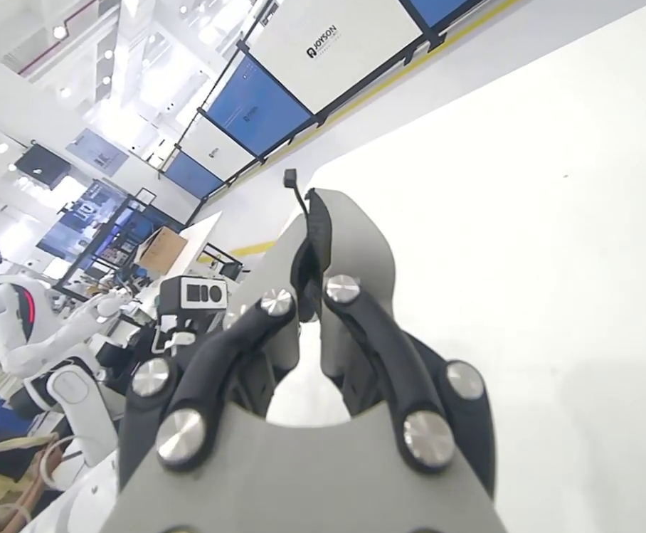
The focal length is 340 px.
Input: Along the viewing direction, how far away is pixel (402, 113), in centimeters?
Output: Looks like 184.6 cm.
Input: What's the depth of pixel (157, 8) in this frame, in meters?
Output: Close to 4.279 m.
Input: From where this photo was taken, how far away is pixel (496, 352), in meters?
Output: Depth: 0.272 m.
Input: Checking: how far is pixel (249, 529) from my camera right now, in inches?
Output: About 2.1 in from the camera.
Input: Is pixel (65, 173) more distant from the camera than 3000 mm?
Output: Yes.
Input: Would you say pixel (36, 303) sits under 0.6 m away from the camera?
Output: No.
